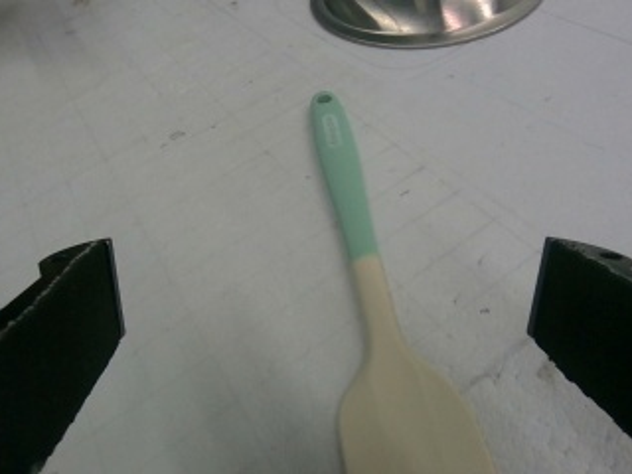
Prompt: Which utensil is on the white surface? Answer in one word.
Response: Spatula

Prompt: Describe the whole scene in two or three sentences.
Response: A spatula with a mint green handle and a cream-coloured head lies on a white, scuffed surface. Part of a shiny, round metal object is visible at the top edge. Two dark gripper jaws come in from the left and right sides.

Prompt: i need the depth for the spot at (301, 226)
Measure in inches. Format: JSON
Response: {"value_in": 7.2}

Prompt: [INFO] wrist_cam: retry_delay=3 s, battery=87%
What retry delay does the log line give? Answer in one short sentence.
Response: The retry delay is 3 s.

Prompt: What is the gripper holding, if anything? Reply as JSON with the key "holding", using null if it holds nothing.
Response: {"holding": null}

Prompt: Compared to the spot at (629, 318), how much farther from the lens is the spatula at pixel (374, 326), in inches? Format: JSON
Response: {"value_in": 3.1}

